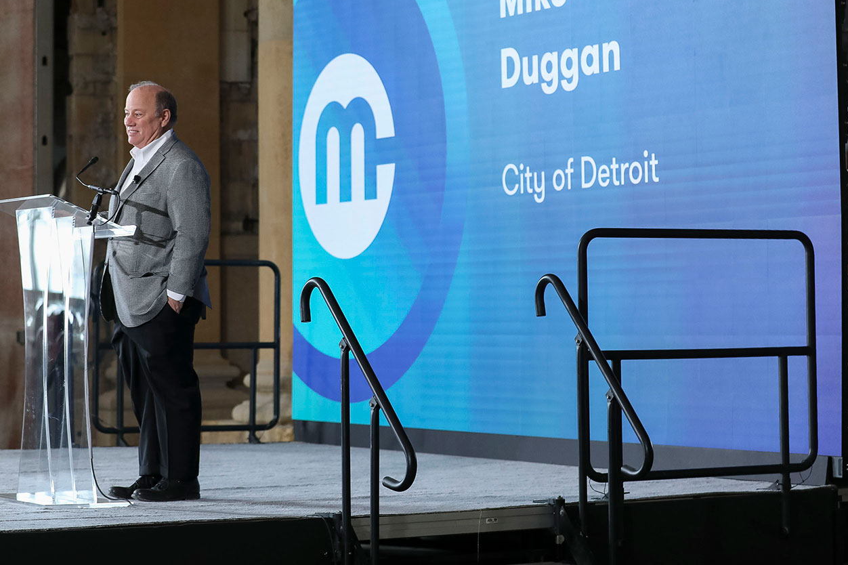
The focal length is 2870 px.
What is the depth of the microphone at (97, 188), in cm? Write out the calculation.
Opposite edges: (91, 158), (107, 222)
Actual span across the line of sight ≈ 25.8 cm
Span in pixels = √((107 - 91)² + (222 - 158)²) = 66 px
Distance = focal length · actual span / span in pixels = 2870 · 25.8 / 66 = 1121.9 cm
